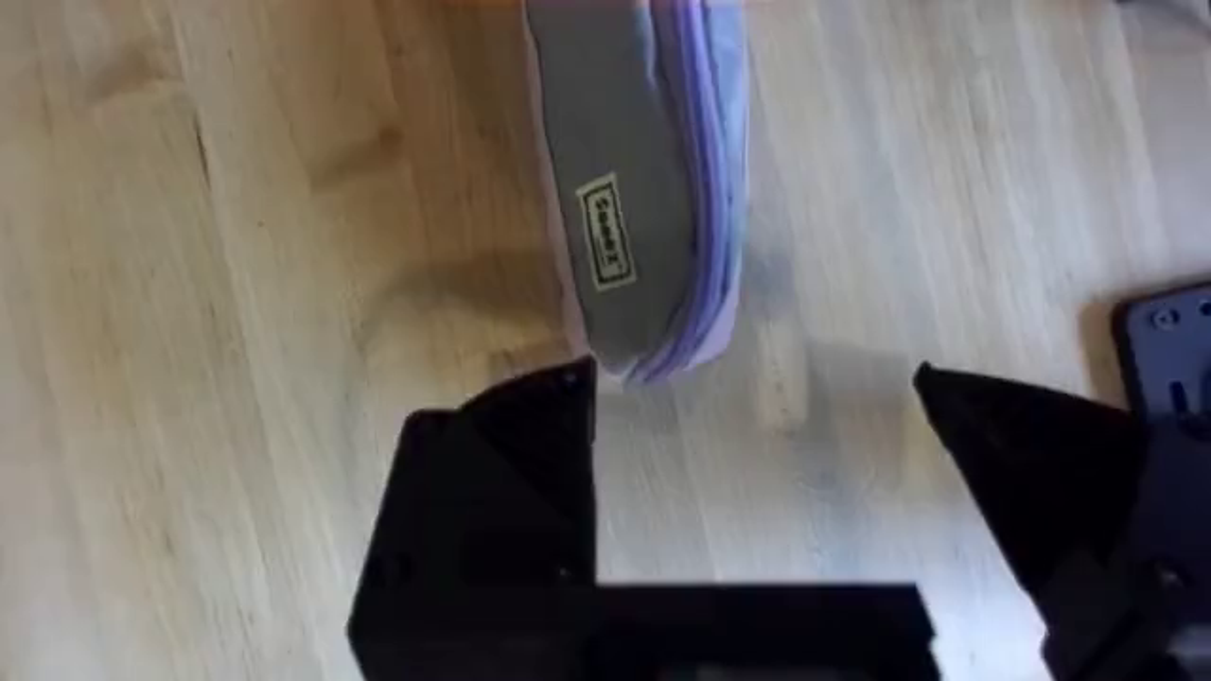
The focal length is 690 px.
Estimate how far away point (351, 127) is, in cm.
31.3
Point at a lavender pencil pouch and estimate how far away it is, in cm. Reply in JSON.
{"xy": [636, 59], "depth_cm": 22.1}
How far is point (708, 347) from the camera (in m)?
0.24
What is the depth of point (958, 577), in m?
0.31
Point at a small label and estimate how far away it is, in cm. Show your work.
Location: (598, 197)
Endpoints: (594, 179), (617, 287)
Size in pixels = √((617 − 594)² + (287 − 179)²) = 110 px
Actual size ≈ 4.0 cm
Depth = focal length × actual size / size in pixels = 690 × 4.0 / 110 = 25.1 cm
